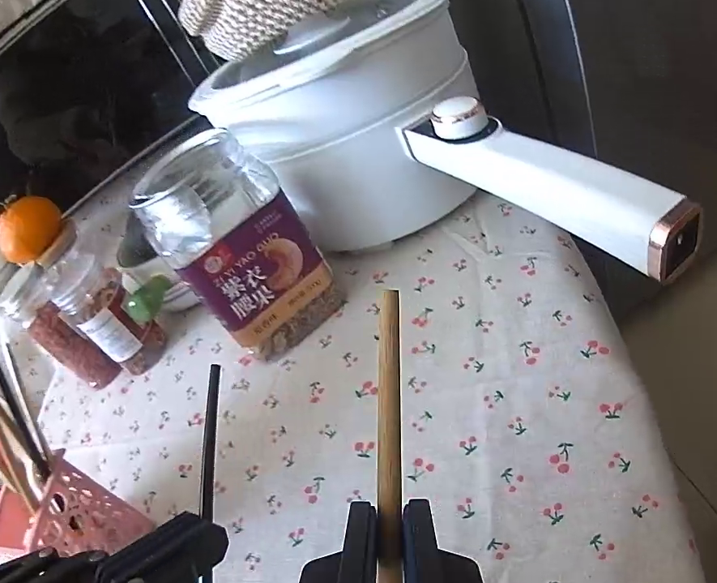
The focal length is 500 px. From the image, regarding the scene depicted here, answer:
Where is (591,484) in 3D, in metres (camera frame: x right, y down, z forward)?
(0.118, 0.093, 0.217)

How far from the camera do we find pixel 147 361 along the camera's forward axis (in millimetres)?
450

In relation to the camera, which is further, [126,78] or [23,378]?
[23,378]

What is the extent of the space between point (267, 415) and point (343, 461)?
0.257 feet

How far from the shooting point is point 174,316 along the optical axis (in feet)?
1.63

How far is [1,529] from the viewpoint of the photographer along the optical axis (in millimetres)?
252

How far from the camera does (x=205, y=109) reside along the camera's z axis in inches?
14.27

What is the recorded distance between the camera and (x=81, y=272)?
1.295 ft

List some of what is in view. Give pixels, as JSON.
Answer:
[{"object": "wooden chopstick", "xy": [389, 403]}]

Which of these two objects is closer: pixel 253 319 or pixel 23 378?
pixel 253 319

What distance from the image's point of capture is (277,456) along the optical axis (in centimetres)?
31.8

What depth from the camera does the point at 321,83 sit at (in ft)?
1.02

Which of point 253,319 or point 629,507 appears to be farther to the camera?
point 253,319

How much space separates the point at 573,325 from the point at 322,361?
17.8 cm

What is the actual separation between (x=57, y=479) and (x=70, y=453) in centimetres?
19.7

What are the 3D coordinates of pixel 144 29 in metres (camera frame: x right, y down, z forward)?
(-0.253, -0.322, 0.498)

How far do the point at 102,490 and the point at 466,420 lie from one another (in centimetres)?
24.4

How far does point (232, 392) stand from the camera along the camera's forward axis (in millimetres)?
381
